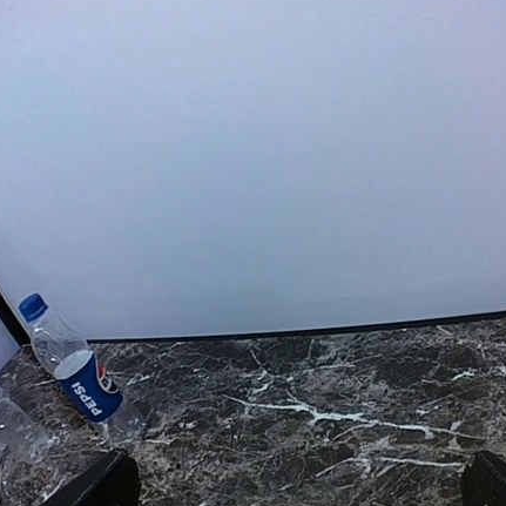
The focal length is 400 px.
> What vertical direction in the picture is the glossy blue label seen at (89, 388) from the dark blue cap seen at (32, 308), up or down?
Down
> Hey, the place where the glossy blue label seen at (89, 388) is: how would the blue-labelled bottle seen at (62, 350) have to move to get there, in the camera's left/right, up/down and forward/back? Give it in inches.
Right 0.7 inches, down 1.9 inches, forward 1.1 inches
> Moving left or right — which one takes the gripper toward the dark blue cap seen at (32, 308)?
Left
